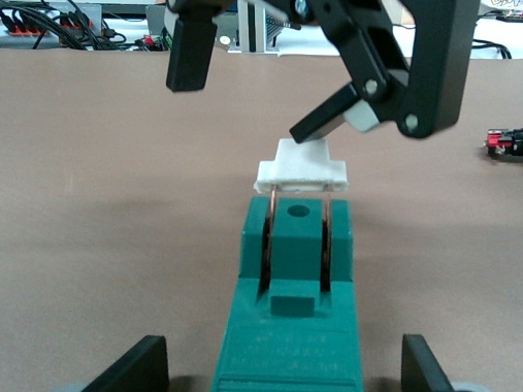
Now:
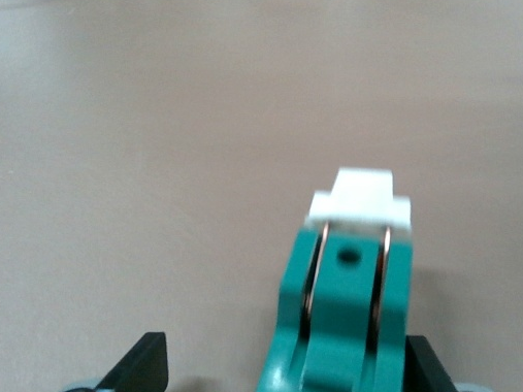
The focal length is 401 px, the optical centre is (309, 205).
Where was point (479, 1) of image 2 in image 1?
hidden
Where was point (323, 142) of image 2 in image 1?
[254, 165]
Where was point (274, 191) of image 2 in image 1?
[214, 202]
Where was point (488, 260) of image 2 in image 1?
[406, 239]
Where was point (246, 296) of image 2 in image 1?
[197, 282]
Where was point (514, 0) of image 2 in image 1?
hidden
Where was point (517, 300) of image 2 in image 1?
[432, 264]
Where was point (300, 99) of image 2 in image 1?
[228, 135]
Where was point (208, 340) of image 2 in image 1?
[164, 320]
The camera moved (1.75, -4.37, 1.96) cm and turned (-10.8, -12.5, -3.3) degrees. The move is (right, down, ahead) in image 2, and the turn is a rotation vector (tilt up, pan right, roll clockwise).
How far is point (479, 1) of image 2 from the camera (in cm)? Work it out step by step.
Same point in image 1: hidden, so can't triangulate
Estimated depth ≈ 46.6 cm
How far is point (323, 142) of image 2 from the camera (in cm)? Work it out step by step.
Same point in image 1: (254, 165)
Lens distortion: small
Without the rotation = (254, 165) rotated by (10.8, 12.5, 3.3) degrees = (346, 86)
Disparity in y = 86 − 142 = -56 px
Pixels from centre = 86 − 205 = -119 px
Depth = (focal length × move down − pixels from centre × move ahead) / disparity = (401 × (-4.37) − (-119) × 1.96) / (-56) = (-1752.37 − (-233.24)) / (-56) = -1519.13 / (-56) = 27.1 cm
